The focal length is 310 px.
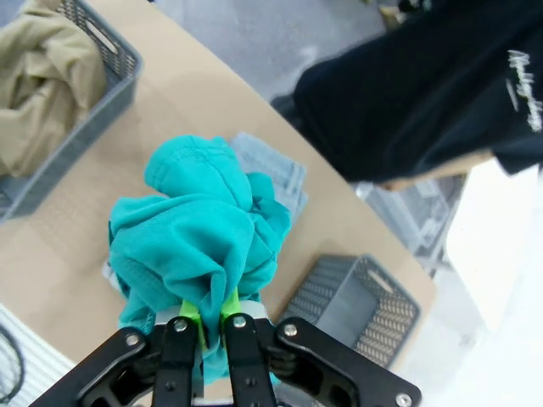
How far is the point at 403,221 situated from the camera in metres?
1.809

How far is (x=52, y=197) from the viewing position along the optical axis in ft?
1.345

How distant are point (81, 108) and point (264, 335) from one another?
41.1 cm

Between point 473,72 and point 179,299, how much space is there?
48.2cm

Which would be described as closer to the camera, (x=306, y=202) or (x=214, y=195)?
(x=214, y=195)

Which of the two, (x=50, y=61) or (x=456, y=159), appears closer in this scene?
(x=50, y=61)

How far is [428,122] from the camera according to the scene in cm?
46.5

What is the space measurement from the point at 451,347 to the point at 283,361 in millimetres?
1893

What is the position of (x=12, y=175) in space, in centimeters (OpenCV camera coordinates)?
(-43.0, -5.7, 37.5)

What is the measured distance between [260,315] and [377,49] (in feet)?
1.734

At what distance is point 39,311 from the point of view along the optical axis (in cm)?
39.2

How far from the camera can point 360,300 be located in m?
0.637

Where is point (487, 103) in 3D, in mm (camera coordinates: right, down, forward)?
(330, -163, 370)

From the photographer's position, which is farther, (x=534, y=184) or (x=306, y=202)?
(x=534, y=184)

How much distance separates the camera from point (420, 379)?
148.1cm

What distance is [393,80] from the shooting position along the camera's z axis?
475 mm

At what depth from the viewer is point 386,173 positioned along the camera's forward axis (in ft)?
2.025
